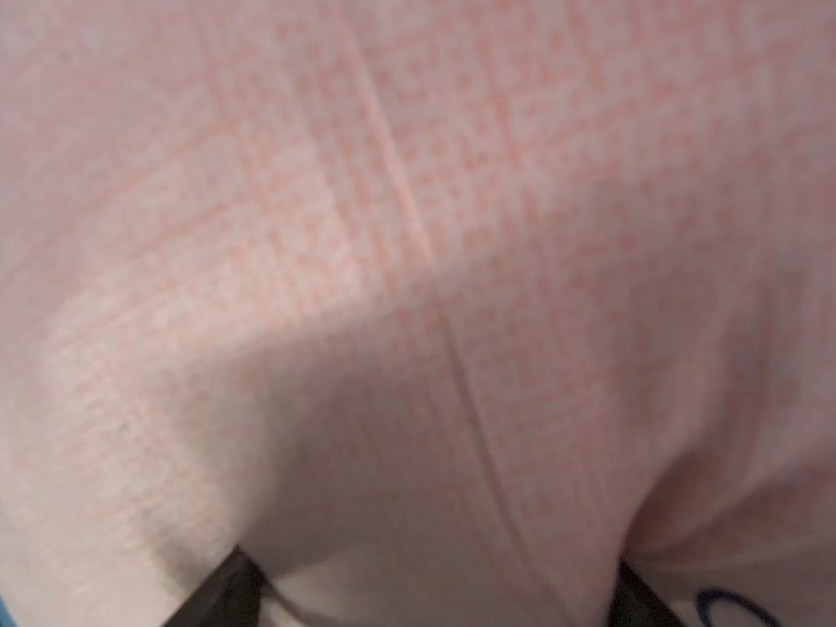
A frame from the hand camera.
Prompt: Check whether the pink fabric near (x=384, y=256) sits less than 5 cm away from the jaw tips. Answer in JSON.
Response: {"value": false}

